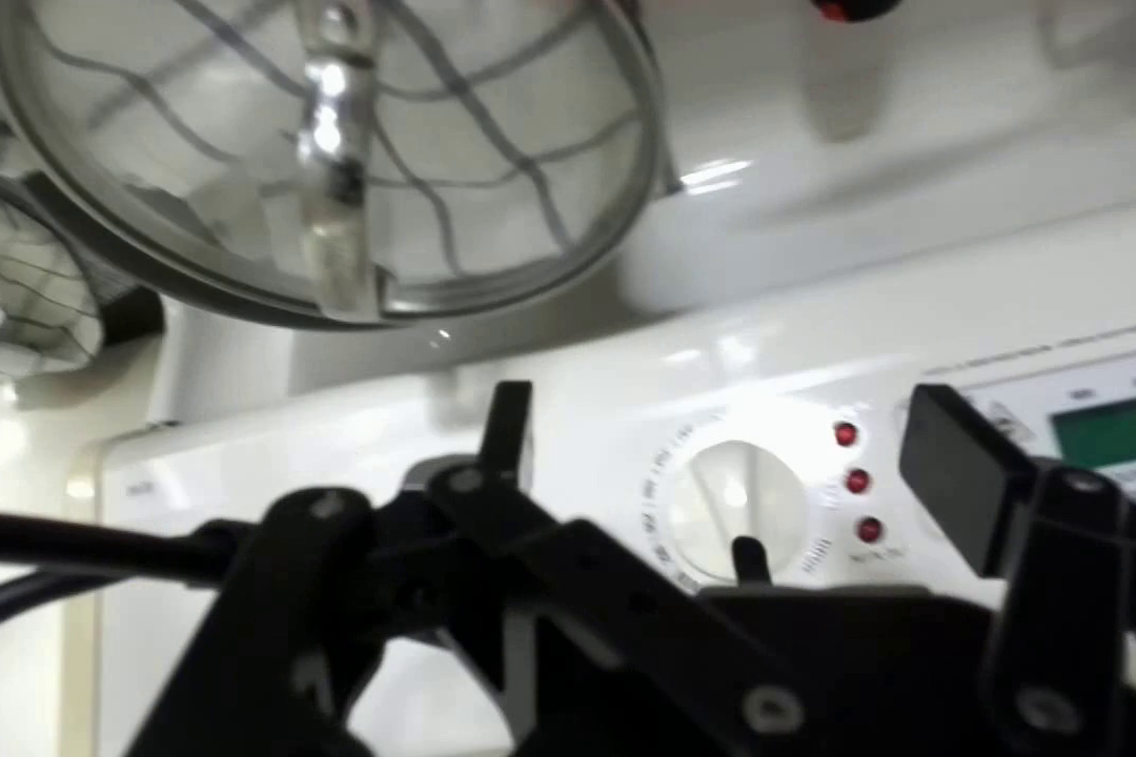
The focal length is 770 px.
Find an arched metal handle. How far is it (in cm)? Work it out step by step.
Position in the image: (331, 240)
Edge pixels: (298, 161), (367, 160)
Apparent size = √((367 - 298)² + (161 - 160)²) = 69 px
True size ≈ 1.6 cm
Depth = focal length × true size / apparent size = 770 × 1.6 / 69 = 17.9 cm
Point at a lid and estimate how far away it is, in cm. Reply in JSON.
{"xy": [360, 108], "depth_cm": 18.0}
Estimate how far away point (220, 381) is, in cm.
42.2
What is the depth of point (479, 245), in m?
0.247
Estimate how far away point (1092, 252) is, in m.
0.306
